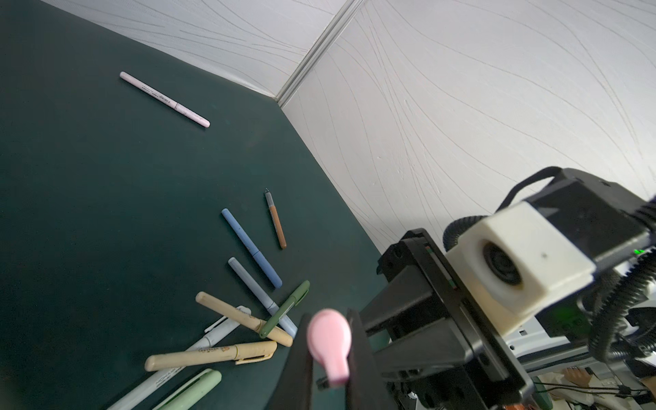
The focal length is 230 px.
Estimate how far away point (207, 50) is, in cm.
55.6
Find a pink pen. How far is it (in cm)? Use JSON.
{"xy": [149, 90], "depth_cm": 37.9}
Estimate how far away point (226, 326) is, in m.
0.250
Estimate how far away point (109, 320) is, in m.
0.198
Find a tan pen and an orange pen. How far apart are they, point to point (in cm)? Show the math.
Tan pen: pixel (247, 352), depth ≈ 24.7 cm
Orange pen: pixel (267, 194), depth ≈ 44.9 cm
Offset across the image ≈ 16.3 cm
Depth offset = 44.9 − 24.7 = 20.2 cm
Distance = √(offset across the image² + depth offset²) = √(16.3² + 20.2²) = 26.0 cm
